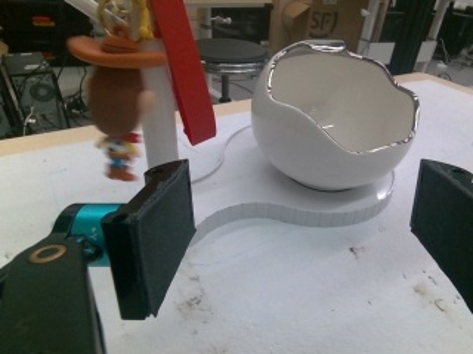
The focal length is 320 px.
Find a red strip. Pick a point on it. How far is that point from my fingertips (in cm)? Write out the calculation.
Where the fingertips would meet: pixel (302, 198), depth ≈ 11.4 cm
Red strip: pixel (191, 92), depth ≈ 16.5 cm
Ahead = object depth - fingertip depth = 16.5 - 11.4 = 5.1 cm
Right of the fingertips ≈ -5.3 cm
Down from the fingertips ≈ -5.1 cm
Straight-line distance = √(ahead² + right² + down²) = √(5.1² + (-5.3)² + (-5.1)²) = 9.0 cm
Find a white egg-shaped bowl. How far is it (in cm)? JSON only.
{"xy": [334, 112], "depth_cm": 31.7}
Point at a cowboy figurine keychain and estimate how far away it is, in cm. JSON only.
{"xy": [121, 101], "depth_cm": 14.5}
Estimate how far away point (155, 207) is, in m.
0.077
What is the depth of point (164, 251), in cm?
8.2
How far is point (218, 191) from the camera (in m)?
0.257
